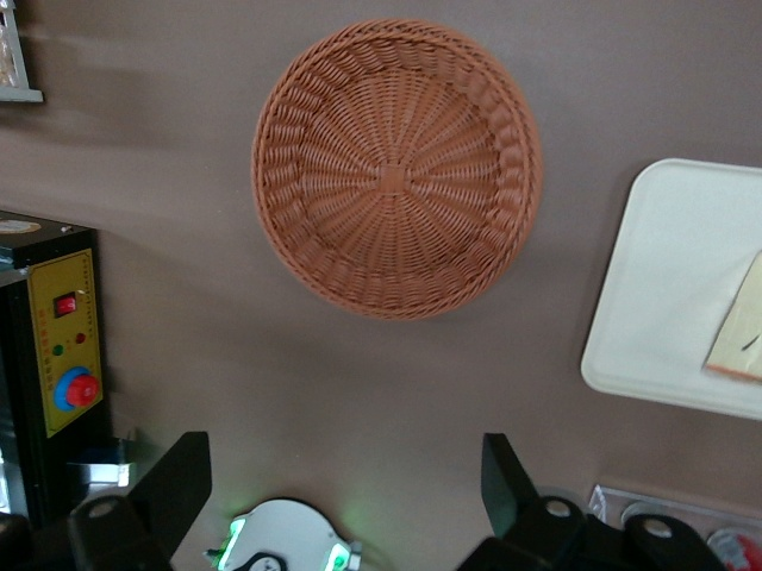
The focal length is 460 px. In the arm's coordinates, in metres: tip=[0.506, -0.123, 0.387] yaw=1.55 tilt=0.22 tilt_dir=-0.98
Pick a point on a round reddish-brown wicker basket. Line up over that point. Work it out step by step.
Round reddish-brown wicker basket: at (398, 163)
Going straight down, the gripper lands at: (433, 242)
Gap right in the picture ≈ -0.040 m
Gap up in the picture ≈ 0.085 m
Picture right, in the arm's axes = (cos(yaw), sin(yaw)) = (cos(1.55), sin(1.55)) = (0.021, 1.000)
Picture up, in the arm's axes = (-sin(yaw), cos(yaw)) = (-1.000, 0.021)
Move = gap right × picture right + gap up × picture up = -0.040 × (0.021, 1.000) + 0.085 × (-1.000, 0.021) = (-0.086, -0.038) m
Goal = tip + move = (0.506, -0.123) + (-0.086, -0.038) = (0.420, -0.161) m
Distance to move = √((-0.086)² + (-0.038)²) = 0.094 m
Lined up before moving (within 0.02 m)? 0.094 ≥ 0.02, so no
